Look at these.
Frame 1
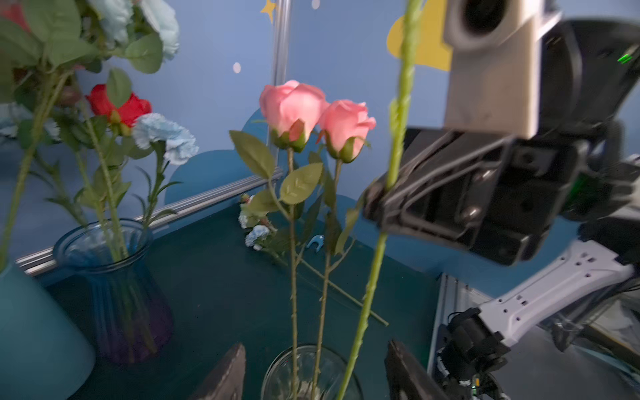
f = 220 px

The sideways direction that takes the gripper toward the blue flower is left.
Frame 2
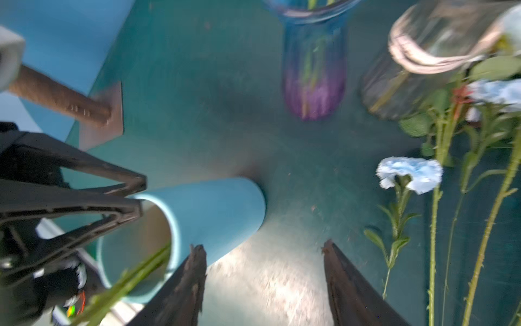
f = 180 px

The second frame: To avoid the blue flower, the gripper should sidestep left.
